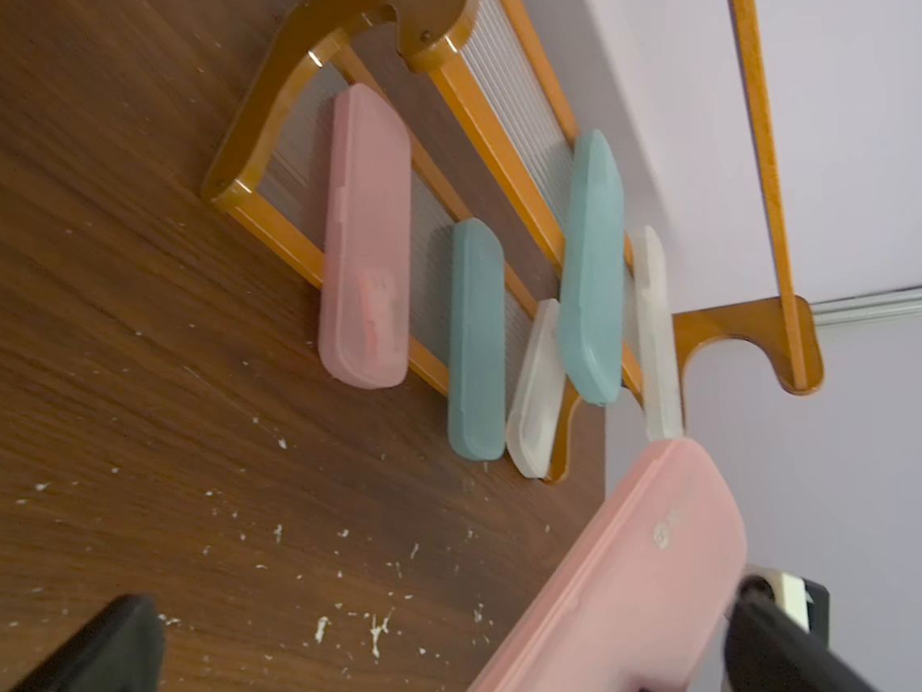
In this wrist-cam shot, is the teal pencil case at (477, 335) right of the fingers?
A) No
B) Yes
B) Yes

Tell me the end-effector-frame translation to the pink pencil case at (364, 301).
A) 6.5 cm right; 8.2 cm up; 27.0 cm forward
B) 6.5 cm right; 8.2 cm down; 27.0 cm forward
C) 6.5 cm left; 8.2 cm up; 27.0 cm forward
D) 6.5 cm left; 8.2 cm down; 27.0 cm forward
D) 6.5 cm left; 8.2 cm down; 27.0 cm forward

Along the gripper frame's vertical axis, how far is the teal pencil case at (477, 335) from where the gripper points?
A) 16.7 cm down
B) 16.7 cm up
A) 16.7 cm down

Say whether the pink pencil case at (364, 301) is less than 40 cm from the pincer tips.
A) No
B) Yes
B) Yes

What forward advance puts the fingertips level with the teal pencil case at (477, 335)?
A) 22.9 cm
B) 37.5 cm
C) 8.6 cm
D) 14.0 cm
B) 37.5 cm

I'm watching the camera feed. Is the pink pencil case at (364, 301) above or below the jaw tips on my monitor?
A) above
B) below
A) above

